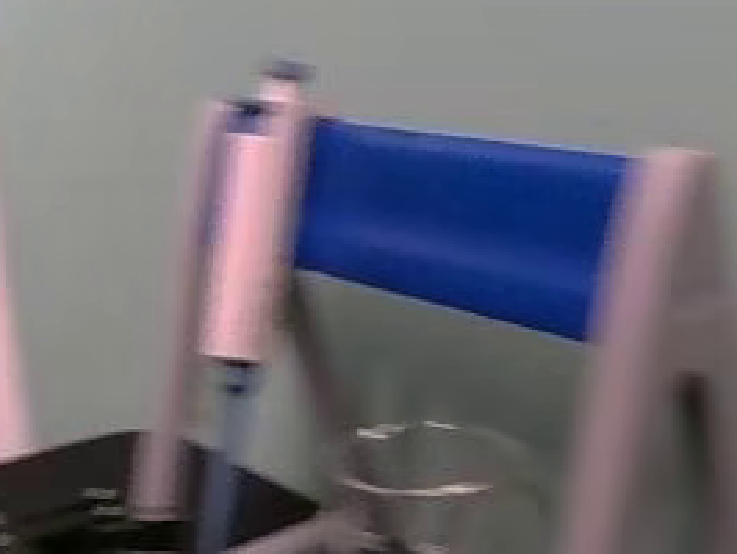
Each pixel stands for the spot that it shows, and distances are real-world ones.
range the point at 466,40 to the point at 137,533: 29.0 centimeters.
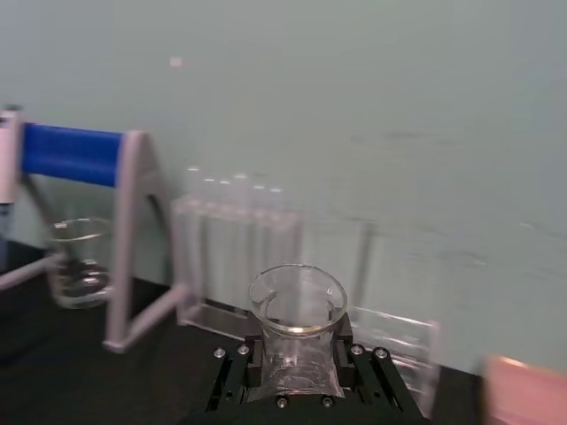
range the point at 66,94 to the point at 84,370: 42.1 centimeters.
